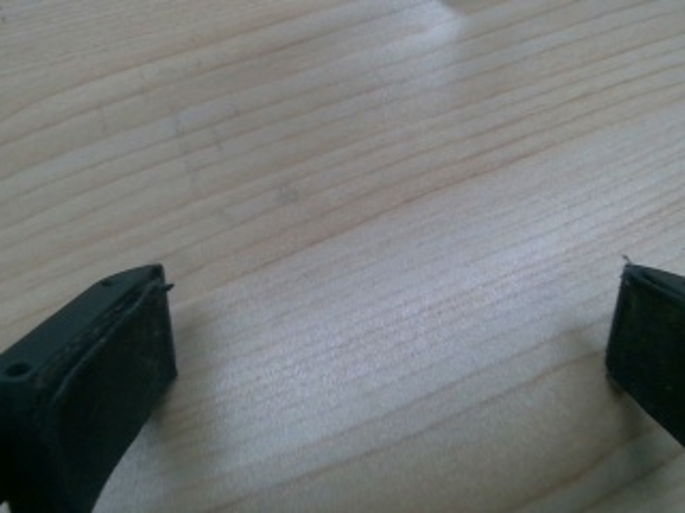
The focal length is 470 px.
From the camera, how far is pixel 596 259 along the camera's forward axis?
10.7 cm

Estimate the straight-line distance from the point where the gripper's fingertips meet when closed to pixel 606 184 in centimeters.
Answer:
6.3

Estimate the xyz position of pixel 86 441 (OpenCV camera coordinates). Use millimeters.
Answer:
(-36, 26, 65)

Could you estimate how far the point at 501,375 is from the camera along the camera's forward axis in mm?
96

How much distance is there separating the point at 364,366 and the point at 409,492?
2.5 cm

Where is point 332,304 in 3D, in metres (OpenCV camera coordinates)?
(-0.002, 0.011, 0.103)

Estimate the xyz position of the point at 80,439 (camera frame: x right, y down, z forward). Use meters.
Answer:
(-0.036, 0.025, 0.063)

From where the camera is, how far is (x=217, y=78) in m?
0.133

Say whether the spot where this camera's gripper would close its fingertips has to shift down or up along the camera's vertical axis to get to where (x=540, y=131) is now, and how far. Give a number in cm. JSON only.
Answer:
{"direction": "up", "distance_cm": 4.1}

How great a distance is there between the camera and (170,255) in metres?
0.109

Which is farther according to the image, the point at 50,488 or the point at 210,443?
the point at 210,443

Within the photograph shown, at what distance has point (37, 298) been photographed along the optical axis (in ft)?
0.343

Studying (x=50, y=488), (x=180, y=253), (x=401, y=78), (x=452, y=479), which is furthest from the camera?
(x=401, y=78)

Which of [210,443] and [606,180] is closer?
[210,443]

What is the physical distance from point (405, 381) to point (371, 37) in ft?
0.333

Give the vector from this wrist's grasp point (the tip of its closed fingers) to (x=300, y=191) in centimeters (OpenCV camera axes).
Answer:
(-1.9, -2.4, 0.3)

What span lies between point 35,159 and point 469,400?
0.123 m

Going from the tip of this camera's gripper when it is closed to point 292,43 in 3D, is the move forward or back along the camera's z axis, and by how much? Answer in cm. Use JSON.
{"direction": "forward", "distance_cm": 2.5}

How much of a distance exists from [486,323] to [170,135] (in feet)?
0.307

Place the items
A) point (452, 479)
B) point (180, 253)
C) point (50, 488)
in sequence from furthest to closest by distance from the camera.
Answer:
point (180, 253), point (452, 479), point (50, 488)

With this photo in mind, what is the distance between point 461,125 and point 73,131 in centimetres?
10.5

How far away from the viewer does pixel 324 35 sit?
14.0 cm

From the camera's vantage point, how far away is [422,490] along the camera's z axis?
0.286 ft

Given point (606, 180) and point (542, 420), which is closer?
point (542, 420)

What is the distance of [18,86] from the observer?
132 mm

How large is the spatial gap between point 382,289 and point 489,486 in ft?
0.145

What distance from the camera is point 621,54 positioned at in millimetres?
135
